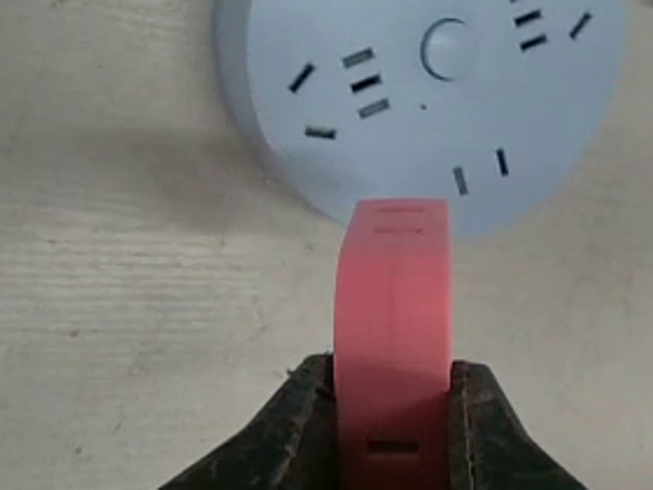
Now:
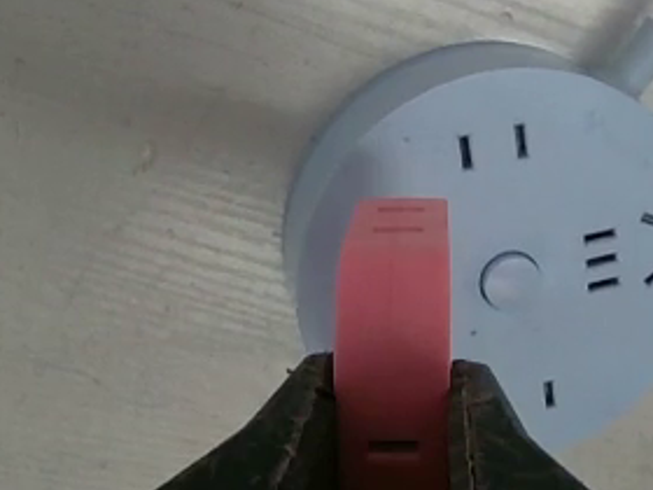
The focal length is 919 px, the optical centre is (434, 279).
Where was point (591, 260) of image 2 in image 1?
[518, 19]
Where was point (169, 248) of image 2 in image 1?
[102, 86]
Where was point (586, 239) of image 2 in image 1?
out of view
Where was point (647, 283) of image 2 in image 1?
[572, 37]
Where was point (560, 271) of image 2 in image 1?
[493, 34]
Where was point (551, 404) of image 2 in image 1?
[505, 173]
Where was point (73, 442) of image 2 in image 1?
[39, 314]
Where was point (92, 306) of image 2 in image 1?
[33, 161]
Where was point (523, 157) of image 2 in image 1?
out of view
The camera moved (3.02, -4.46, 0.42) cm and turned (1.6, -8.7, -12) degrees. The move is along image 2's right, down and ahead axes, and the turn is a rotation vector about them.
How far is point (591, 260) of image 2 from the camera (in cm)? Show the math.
Same point in image 1: (518, 19)
Lens distortion: small
Without the rotation = (518, 19) rotated by (-1.6, 8.7, 12) degrees = (711, 77)
Parallax in y = 77 - 260 = -183 px
Pixels from centre = 77 - 279 = -202 px
Depth = (focal length * move down - pixels from centre * move ahead) / parallax = (919 * (-4.46) - (-202) * 0.42) / (-183) = (-4098.74 - (-84.84)) / (-183) = -4013.9 / (-183) = 21.9 cm
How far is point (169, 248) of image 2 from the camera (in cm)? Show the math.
Same point in image 1: (102, 86)
Lens distortion: small
Without the rotation = (102, 86) rotated by (-1.6, 8.7, 12) degrees = (295, 72)
Parallax in y = 72 - 248 = -176 px
Pixels from centre = 72 - 279 = -207 px
Depth = (focal length * move down - pixels from centre * move ahead) / parallax = (919 * (-4.46) - (-207) * 0.42) / (-176) = (-4098.74 - (-86.94)) / (-176) = -4011.8 / (-176) = 22.8 cm
